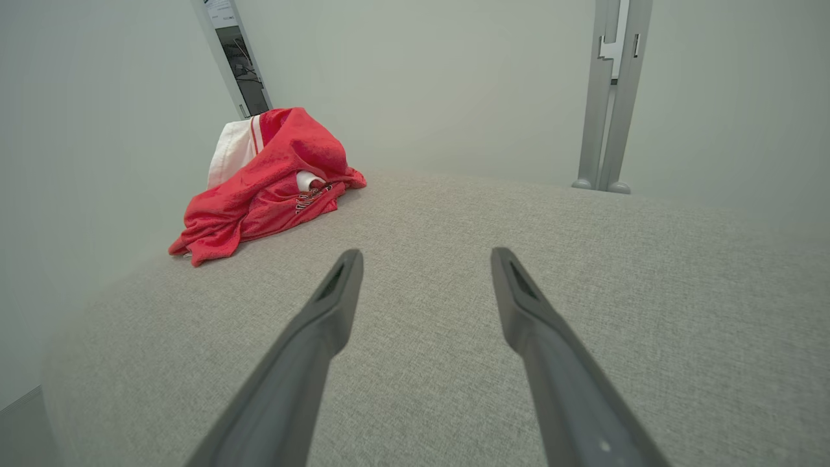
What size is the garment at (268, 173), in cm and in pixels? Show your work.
Physical span ≈ 20.7 cm
Edge pixels: (186, 210), (339, 143)
Span in the image = √((339 − 186)² + (210 − 143)²) = 167 px
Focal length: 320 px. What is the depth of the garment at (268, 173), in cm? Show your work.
Depth = focal length × physical span ÷ span in the image = 320 × 20.7 ÷ 167 = 39.7 cm
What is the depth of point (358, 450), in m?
0.177
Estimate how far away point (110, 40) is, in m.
0.614
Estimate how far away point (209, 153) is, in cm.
80.5
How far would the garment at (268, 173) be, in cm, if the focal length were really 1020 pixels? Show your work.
Depth = focal length × physical span ÷ span in the image = 1020 × 20.7 ÷ 167 = 126.4 cm
